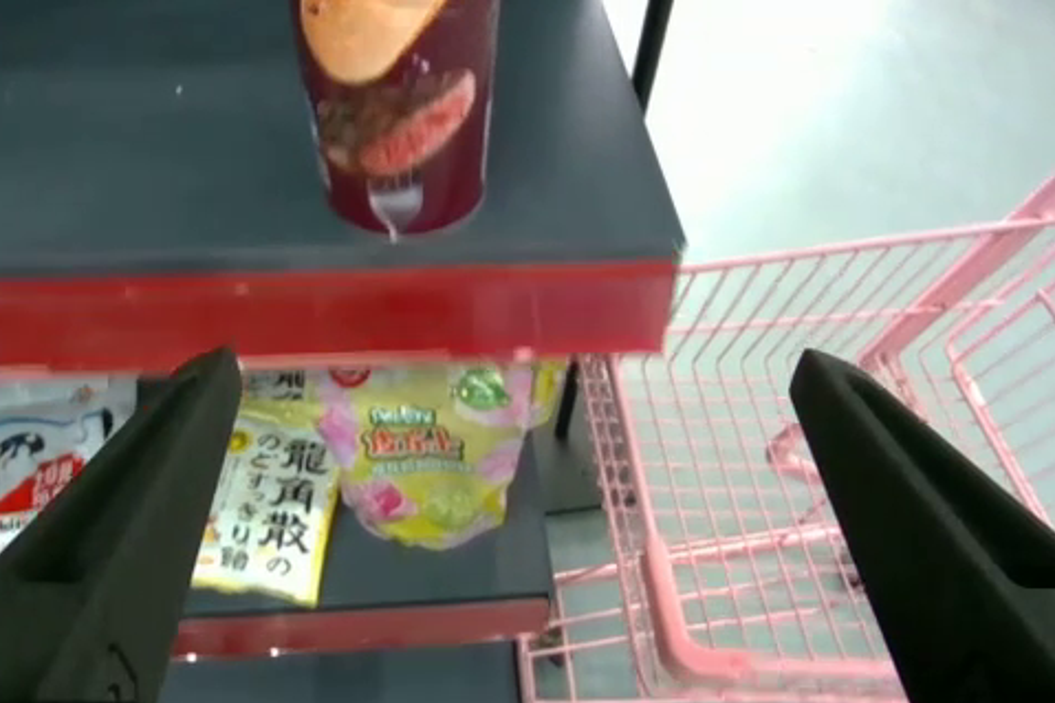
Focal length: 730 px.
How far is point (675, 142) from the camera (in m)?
1.90
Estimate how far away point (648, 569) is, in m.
0.43
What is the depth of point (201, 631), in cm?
63.0
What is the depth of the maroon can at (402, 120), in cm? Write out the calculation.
Actual size ≈ 5.9 cm
Edges: (316, 120), (490, 120)
Size in the image = 490 - 316 = 174 px
Depth = focal length * actual size / size in the image = 730 * 5.9 / 174 = 24.8 cm
